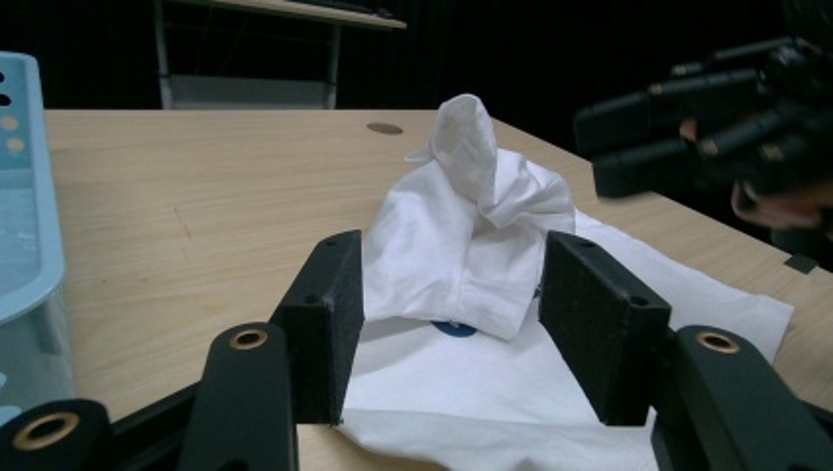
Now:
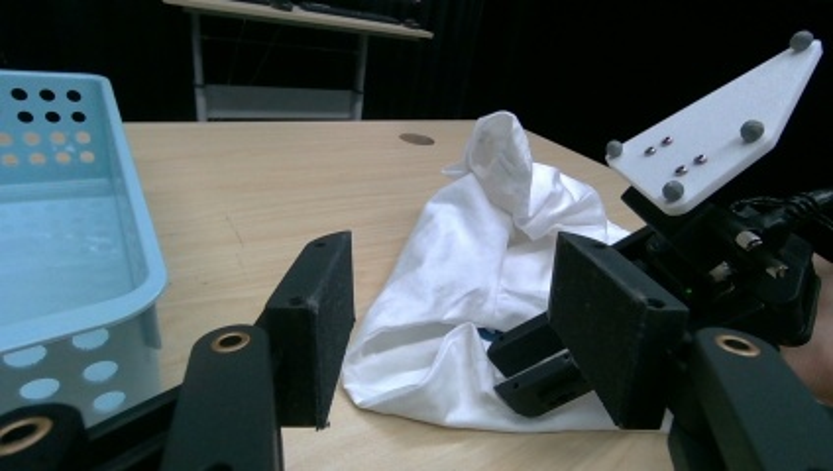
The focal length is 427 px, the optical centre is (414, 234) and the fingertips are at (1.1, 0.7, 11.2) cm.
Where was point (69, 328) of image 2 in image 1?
out of view
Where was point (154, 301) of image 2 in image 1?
[45, 298]
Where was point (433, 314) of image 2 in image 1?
[392, 308]
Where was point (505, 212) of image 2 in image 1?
[470, 200]
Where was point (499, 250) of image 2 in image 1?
[464, 239]
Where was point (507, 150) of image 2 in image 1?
[470, 135]
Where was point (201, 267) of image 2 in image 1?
[141, 263]
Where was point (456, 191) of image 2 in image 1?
[419, 179]
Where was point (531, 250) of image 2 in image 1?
[497, 239]
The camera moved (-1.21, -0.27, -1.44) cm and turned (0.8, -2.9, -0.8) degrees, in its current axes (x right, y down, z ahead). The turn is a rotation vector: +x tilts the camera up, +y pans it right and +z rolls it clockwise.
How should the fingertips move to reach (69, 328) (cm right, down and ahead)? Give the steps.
Same point in image 1: out of view, so can't triangulate
Depth by eye ≈ 11.5 cm
Right of the camera = (x − centre x) × depth / focal length = (69 − 414) × 11.5 / 427 = -9.3 cm
Down from the camera = (y − centre y) × depth / focal length = (328 − 234) × 11.5 / 427 = 2.5 cm
From the fingertips = (right, down, depth) − fingertips = (-9.3, 2.5, 11.5) − (1.1, 0.7, 11.2) = (-10.4, 1.8, 0.3) cm
Between the fingers? no
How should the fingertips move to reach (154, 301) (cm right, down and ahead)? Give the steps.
Same point in image 1: (45, 298)
Lens distortion: small
Corrected for the turn = (45, 298) rotated by (-0.8, 2.9, 0.8) degrees = (80, 297)
Parallax in x = 80 − 154 = -74 px
Pixels from centre = 80 − 414 = -334 px
Depth = (focal length × move right − pixels from centre × move ahead) / parallax = (427 × (-1.21) − (-334) × (-1.44)) / (-74) = (-516.67 − 480.96) / (-74) = -997.63 / (-74) = 13.5 cm
Right of the camera = (x − centre x) × depth / focal length = (154 − 414) × 13.5 / 427 = -8.2 cm
Down from the camera = (y − centre y) × depth / focal length = (301 − 234) × 13.5 / 427 = 2.1 cm
From the fingertips = (right, down, depth) − fingertips = (-8.2, 2.1, 13.5) − (1.1, 0.7, 11.2) = (-9.3, 1.4, 2.3) cm
Between the fingers? no
